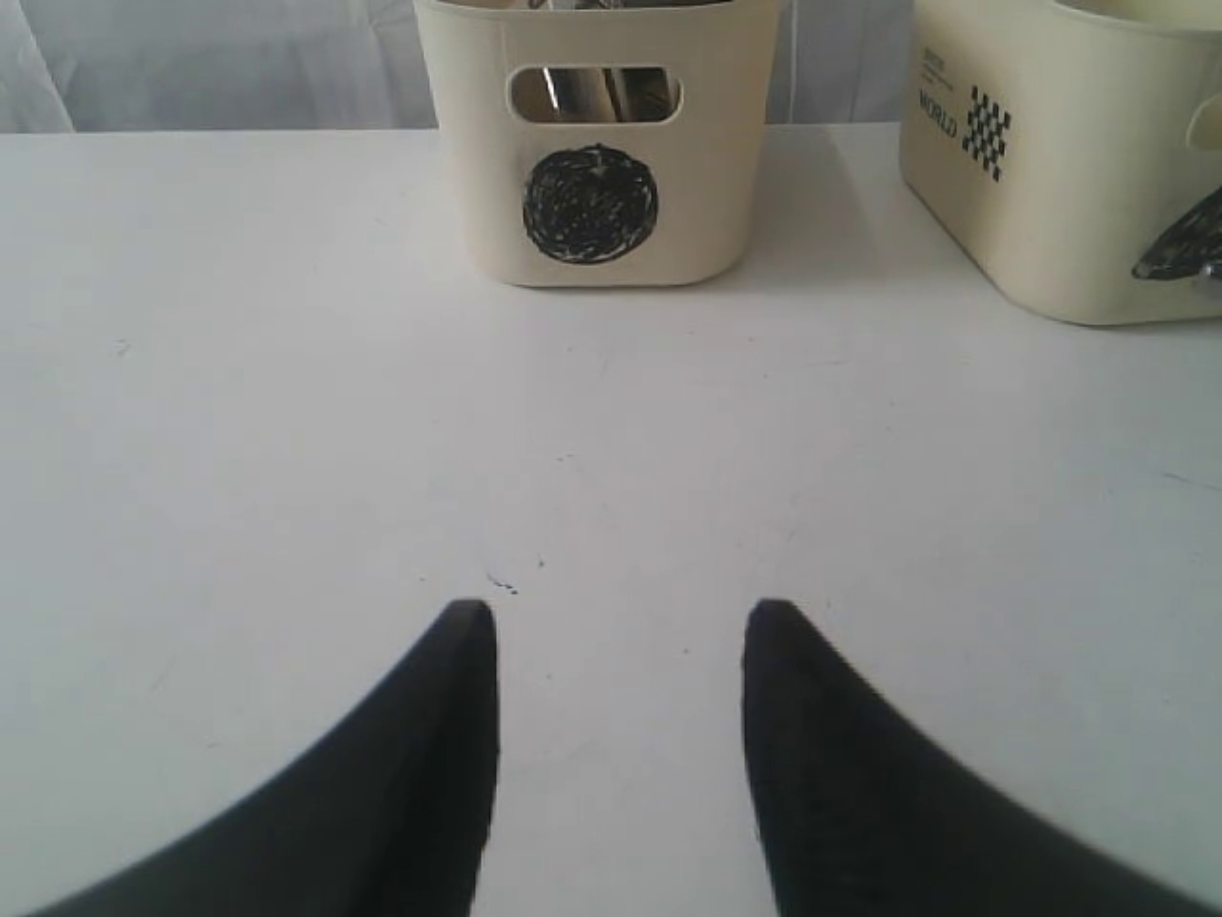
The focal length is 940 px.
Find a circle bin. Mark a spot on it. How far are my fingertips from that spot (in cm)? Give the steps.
Where the fingertips would meet: at (621, 666), depth ~ 12.0 cm
Circle bin: at (596, 201), depth ~ 45.8 cm
Forward = object depth - fingertip depth = 45.8 - 12.0 = 33.8 cm
Right of the fingertips ~ -0.8 cm
Down from the fingertips ~ -13.6 cm
Distance = sqrt(forward**2 + right**2 + down**2) = sqrt(33.8**2 + (-0.8)**2 + (-13.6)**2) = 36.4 cm
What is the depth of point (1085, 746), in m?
0.279
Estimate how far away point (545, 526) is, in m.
0.356
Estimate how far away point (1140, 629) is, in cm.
31.3
